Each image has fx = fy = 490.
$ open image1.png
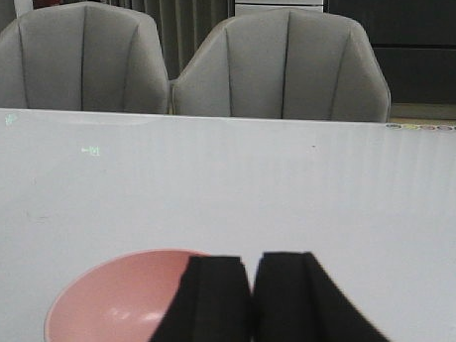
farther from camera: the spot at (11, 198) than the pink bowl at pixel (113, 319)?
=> Yes.
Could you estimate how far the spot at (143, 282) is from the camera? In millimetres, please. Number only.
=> 382
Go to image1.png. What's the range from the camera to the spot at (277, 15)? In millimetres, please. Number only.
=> 1157
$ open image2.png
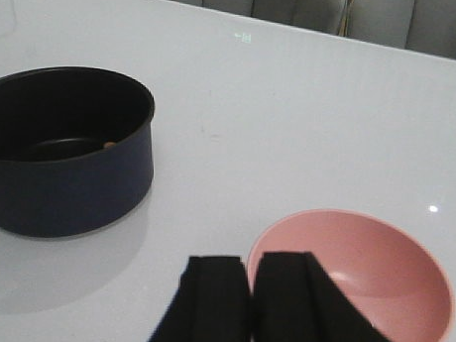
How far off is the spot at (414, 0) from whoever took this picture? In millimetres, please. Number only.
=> 1009
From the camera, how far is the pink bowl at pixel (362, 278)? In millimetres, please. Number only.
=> 376
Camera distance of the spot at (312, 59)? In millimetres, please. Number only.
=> 762
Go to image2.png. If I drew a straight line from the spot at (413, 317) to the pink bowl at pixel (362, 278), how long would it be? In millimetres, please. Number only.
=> 50
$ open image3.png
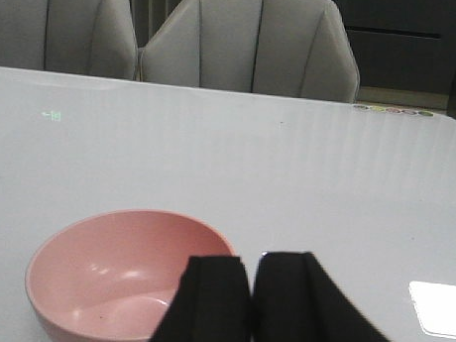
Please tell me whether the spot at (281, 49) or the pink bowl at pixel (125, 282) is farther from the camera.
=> spot at (281, 49)
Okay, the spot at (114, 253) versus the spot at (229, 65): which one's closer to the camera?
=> spot at (114, 253)
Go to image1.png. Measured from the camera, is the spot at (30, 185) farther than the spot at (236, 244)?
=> Yes.
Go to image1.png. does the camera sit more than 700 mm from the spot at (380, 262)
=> No.
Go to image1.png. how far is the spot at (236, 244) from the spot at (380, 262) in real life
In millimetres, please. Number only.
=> 143
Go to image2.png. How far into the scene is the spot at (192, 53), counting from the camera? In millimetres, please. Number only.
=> 761
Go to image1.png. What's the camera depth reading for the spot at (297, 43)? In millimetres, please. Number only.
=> 1134
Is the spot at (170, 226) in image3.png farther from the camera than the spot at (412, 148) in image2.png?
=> No.
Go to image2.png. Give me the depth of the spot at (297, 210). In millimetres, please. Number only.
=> 466
